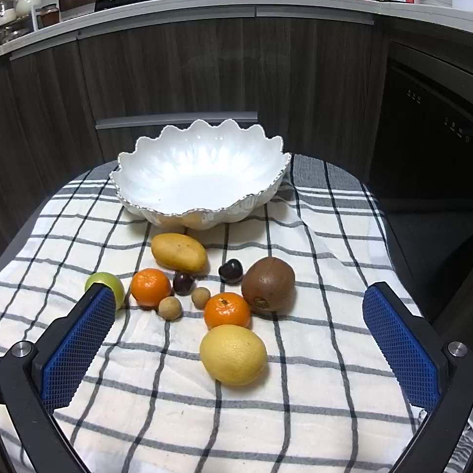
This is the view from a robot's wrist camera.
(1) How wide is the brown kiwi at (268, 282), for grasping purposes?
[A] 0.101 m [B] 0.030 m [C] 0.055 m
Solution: C
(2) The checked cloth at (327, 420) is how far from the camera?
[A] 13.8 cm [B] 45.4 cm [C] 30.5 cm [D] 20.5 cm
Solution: D
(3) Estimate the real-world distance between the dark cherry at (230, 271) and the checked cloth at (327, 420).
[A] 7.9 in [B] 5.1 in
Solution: A
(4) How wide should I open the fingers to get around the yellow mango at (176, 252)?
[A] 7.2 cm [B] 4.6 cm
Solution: B
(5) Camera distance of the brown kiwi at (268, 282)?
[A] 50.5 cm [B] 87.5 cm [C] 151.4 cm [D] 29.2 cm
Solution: D
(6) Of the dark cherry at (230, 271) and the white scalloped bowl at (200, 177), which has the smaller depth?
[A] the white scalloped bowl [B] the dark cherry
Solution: B
